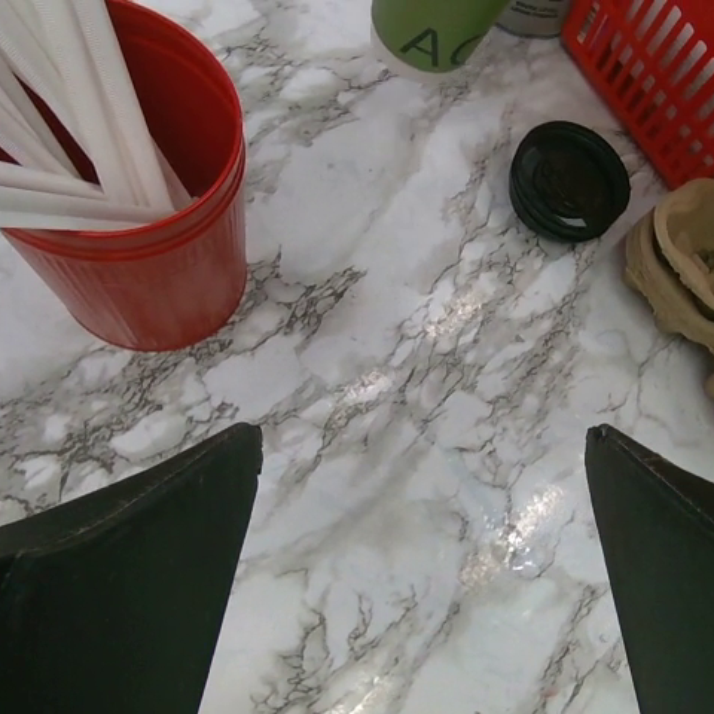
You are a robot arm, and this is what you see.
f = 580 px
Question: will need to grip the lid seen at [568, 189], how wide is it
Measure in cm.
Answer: 9.0 cm.

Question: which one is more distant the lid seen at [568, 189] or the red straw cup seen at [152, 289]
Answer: The lid.

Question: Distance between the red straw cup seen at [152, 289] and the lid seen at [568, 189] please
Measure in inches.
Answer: 12.0 in.

